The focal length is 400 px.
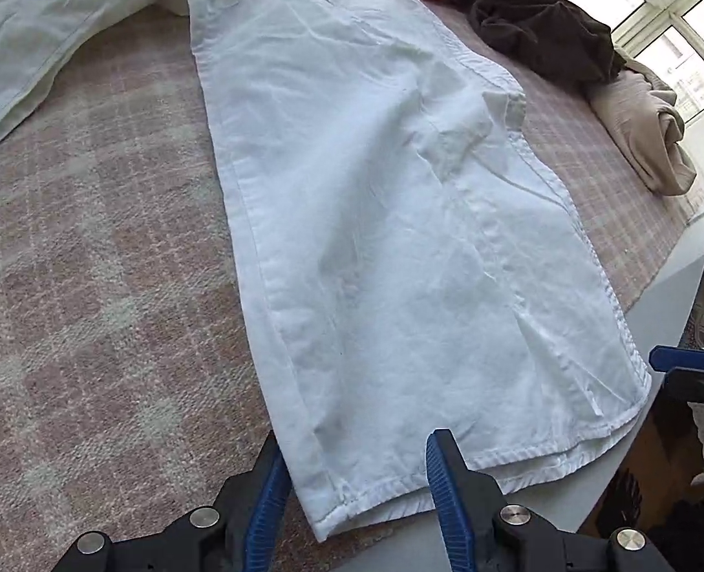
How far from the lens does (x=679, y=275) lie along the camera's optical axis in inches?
14.21

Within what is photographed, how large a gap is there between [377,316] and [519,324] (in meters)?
0.076

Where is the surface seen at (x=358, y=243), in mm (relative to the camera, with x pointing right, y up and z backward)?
(3, 17, -161)

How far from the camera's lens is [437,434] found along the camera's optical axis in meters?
0.114

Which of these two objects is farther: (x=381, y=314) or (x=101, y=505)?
(x=381, y=314)

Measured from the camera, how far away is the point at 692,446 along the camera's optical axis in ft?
3.202

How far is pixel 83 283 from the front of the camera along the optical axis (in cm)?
12.3

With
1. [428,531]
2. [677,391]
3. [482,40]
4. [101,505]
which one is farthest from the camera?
[482,40]

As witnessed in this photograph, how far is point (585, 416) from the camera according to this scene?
17.4 centimetres

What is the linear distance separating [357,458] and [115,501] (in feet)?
0.276

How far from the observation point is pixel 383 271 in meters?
0.162

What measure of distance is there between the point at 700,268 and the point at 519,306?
0.511 meters

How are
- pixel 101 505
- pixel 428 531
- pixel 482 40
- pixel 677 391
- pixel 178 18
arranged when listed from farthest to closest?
pixel 482 40 → pixel 178 18 → pixel 677 391 → pixel 428 531 → pixel 101 505

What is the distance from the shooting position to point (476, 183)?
0.214 meters

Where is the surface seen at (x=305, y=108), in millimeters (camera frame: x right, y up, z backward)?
(-23, 89, -184)

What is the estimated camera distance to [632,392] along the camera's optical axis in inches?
7.83

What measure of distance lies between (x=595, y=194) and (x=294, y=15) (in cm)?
29.5

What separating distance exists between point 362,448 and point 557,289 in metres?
0.146

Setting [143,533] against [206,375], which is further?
[206,375]

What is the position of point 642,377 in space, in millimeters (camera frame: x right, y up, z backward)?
(196, -56, -210)

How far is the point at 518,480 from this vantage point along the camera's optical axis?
149 mm

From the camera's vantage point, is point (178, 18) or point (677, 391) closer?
point (677, 391)

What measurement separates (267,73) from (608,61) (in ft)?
1.582
